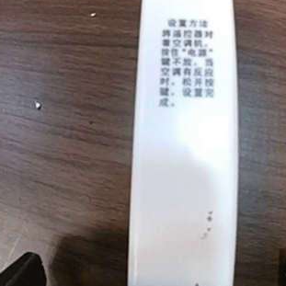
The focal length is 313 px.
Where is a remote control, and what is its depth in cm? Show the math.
Location: (184, 164)
Edge pixels: (132, 142), (238, 147)
Apparent size = sqrt((238 - 132)^2 + (147 - 142)^2) = 106 px
True size: about 2.8 cm
Distance from the camera = focal length * true size / apparent size = 313 * 2.8 / 106 = 8.3 cm
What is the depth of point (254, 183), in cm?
10.3
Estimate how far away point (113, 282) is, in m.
0.097
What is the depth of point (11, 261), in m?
0.100
